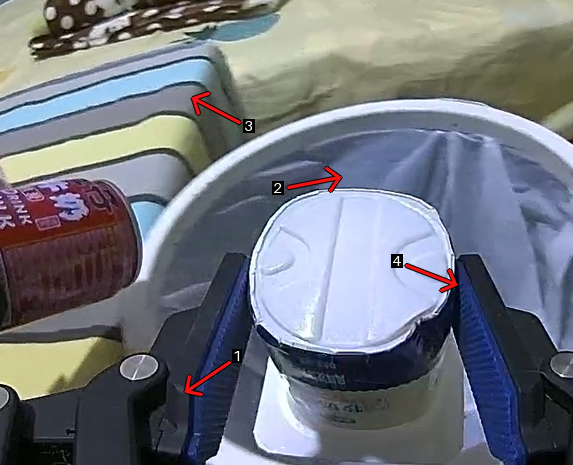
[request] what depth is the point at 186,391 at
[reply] 8.1 centimetres.
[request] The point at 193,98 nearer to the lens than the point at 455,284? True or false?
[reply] False.
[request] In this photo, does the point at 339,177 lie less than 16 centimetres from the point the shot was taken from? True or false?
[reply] False.
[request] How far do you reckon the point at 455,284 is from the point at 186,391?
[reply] 6.4 centimetres.
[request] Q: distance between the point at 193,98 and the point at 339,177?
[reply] 15.8 centimetres.
